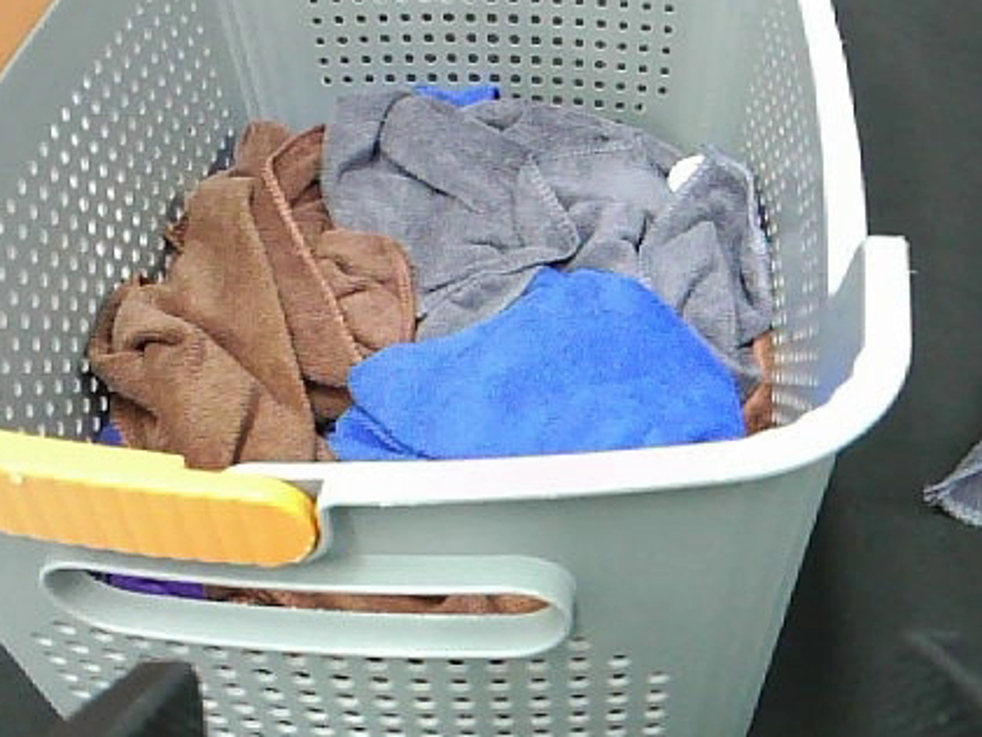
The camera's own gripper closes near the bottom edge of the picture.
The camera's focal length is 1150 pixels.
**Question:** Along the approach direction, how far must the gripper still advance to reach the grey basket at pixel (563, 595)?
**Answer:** About 12.2 centimetres

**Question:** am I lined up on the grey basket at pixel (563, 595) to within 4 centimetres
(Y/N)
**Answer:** N

